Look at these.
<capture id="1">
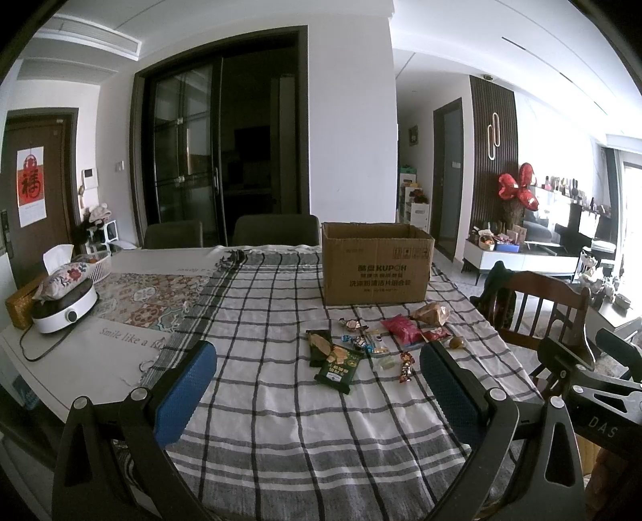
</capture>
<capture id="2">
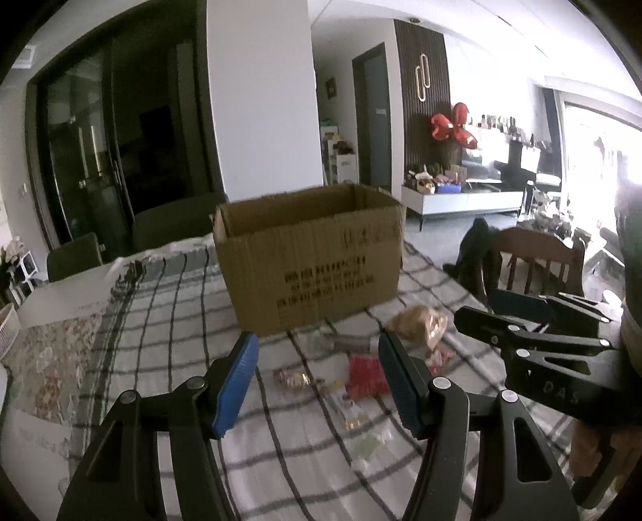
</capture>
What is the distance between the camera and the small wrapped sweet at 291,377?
24.7 cm.

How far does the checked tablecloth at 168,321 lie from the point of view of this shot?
35.6 cm.

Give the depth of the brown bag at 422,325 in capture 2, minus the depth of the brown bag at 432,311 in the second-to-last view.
-16.1 cm.

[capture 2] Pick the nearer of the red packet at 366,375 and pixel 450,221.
The red packet at 366,375.

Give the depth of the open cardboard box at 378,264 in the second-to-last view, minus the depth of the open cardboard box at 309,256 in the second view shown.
21.0 cm.

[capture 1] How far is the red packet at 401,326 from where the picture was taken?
41.3 cm.

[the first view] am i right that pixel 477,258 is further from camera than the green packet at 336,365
Yes.

